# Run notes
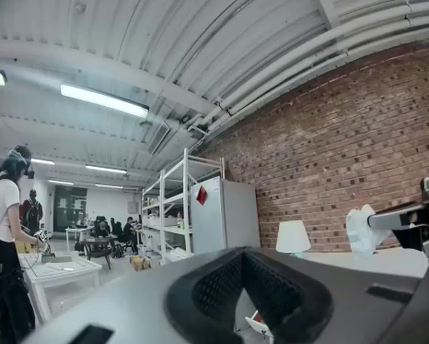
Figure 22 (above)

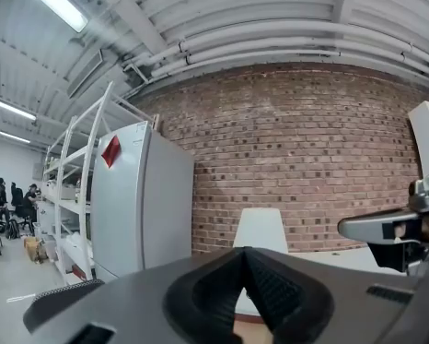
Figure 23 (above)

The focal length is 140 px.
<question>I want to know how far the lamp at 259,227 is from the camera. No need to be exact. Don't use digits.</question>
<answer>forty-two centimetres</answer>
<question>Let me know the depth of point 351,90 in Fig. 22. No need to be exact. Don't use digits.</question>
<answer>eighty-five centimetres</answer>
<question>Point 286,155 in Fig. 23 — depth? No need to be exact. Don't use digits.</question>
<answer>ninety-eight centimetres</answer>
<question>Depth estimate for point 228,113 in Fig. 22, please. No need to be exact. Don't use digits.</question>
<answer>one hundred eighty-six centimetres</answer>
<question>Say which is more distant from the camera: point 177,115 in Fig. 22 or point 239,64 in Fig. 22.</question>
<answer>point 177,115 in Fig. 22</answer>
